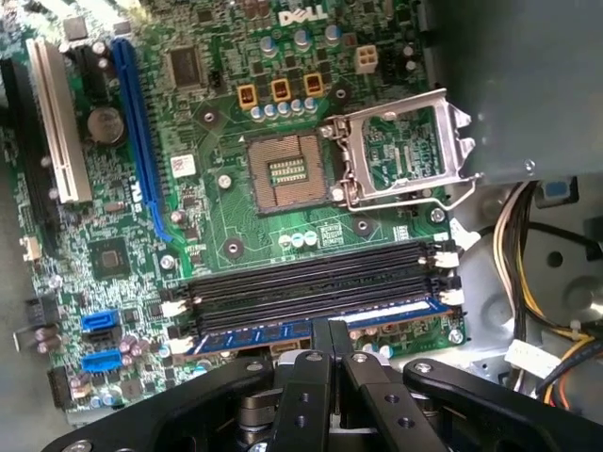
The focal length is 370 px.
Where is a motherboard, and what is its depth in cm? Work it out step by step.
Position in the image: (198, 218)
Edges: (17, 214), (456, 180)
Size in pixels = √((456 - 17)² + (214 - 180)²) = 440 px
Physical size ≈ 24.3 cm
Distance = focal length × physical size / size in pixels = 370 × 24.3 / 440 = 20.4 cm
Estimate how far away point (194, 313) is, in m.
0.208
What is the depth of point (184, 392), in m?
0.096
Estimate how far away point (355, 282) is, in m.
0.210
